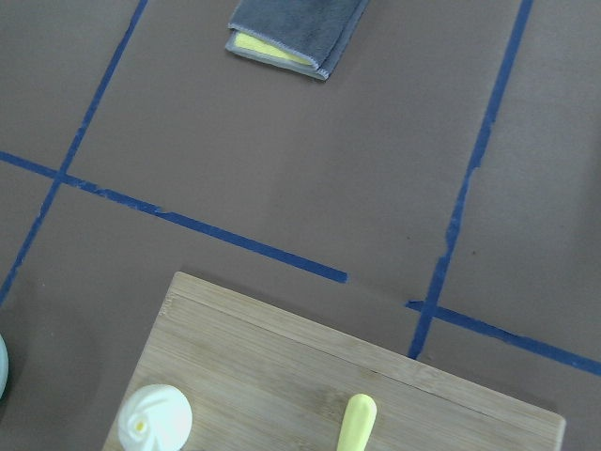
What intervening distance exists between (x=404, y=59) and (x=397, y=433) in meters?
0.33

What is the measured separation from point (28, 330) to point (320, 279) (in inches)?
11.64

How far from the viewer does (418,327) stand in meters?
0.36

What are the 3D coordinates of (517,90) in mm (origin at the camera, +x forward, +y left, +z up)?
(393, -196, 121)

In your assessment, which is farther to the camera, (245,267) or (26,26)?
(26,26)

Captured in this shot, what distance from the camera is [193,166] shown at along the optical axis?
0.44 metres

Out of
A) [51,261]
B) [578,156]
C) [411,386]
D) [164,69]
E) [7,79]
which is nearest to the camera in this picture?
[411,386]

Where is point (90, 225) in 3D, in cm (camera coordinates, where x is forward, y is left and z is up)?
(44.5, 21.6, -0.1)

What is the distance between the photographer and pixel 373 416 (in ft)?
1.08

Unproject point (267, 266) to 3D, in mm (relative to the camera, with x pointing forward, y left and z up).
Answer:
(397, 32, -39)

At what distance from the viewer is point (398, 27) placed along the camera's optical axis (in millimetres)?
432

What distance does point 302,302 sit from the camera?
38.3 centimetres

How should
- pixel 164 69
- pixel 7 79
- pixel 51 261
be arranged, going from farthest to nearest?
pixel 7 79
pixel 164 69
pixel 51 261

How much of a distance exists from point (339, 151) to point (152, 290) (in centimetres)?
22.1

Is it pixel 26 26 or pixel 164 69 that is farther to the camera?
pixel 26 26

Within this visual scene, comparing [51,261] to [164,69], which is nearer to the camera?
[51,261]

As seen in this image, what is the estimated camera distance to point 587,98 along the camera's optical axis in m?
0.38

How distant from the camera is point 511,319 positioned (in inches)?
13.66

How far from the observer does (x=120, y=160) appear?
17.98 inches

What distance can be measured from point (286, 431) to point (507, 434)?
165 millimetres

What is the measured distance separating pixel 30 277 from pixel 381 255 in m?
0.35

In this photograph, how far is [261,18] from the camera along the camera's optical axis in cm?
45.2

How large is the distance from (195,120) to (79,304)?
217 mm
